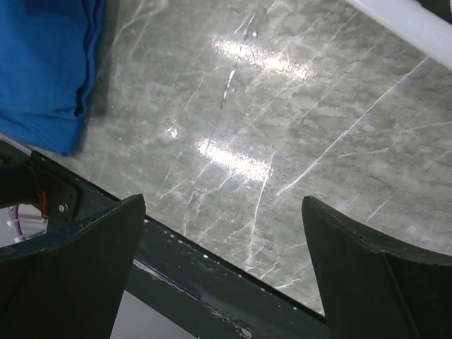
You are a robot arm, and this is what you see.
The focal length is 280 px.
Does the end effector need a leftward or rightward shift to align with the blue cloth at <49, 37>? left
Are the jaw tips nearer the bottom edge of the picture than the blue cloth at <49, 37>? yes
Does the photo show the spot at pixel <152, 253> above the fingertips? no
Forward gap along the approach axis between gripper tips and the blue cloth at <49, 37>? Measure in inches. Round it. around 11 inches
